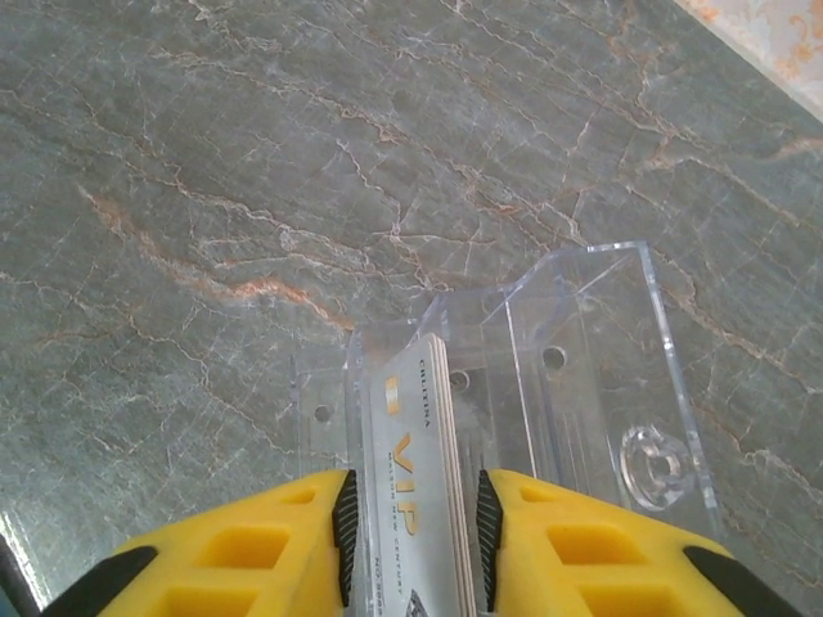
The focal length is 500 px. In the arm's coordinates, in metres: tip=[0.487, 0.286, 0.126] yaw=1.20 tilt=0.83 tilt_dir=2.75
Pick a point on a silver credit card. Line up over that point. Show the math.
Silver credit card: pixel (418, 539)
Spot straight below the gripper: (414, 495)
Gap right in the picture: about 0.001 m
Gap up in the picture: about -0.010 m
Picture right, in the arm's axes = (cos(yaw), sin(yaw)) = (cos(1.20), sin(1.20)) = (0.362, 0.932)
Picture up, in the arm's axes = (-sin(yaw), cos(yaw)) = (-0.932, 0.362)
Move = gap right * picture right + gap up * picture up = 0.001 * (0.362, 0.932) + (-0.010) * (-0.932, 0.362) = (0.010, -0.003) m
Goal = tip + move = (0.487, 0.286) + (0.010, -0.003) = (0.497, 0.283) m
Distance to move = sqrt(0.010^2 + (-0.003)^2) = 0.010 m
Lined up already (within 0.02 m)? 0.010 < 0.02, so yes
